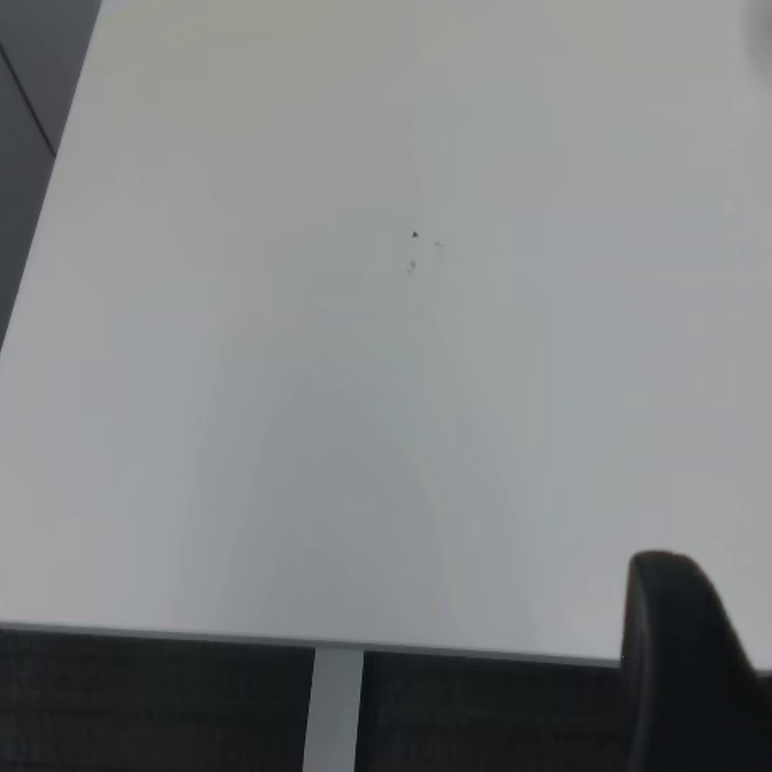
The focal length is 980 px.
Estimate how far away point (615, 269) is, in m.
0.550
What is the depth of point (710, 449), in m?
0.501
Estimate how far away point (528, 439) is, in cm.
50.5
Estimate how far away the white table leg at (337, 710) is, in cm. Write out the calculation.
True size ≈ 5.7 cm
Endpoints: (310, 708), (358, 712)
Size in pixels = √((358 - 310)² + (712 - 708)²) = 48 px
Depth = focal length · true size / size in pixels = 980 · 5.7 / 48 = 116.4 cm
